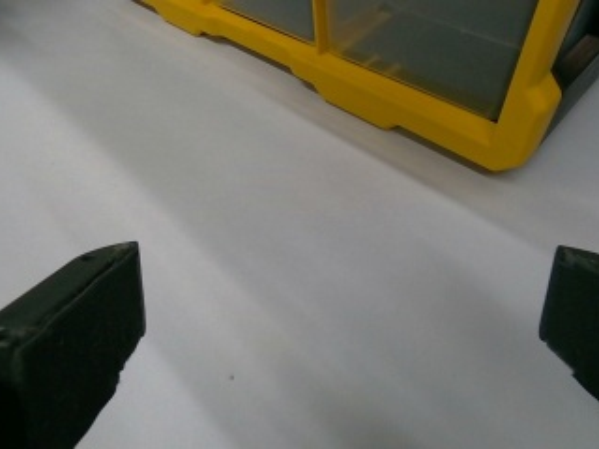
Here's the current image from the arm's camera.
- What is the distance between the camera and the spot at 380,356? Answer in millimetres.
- That's 165 mm.
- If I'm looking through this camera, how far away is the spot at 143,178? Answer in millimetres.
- 242 mm, roughly.
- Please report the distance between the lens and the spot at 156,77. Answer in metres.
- 0.305 m or so.
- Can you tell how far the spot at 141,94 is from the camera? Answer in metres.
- I'd say 0.294 m.
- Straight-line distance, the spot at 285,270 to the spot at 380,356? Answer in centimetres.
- It's about 5.9 cm.
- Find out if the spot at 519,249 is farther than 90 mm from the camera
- Yep.
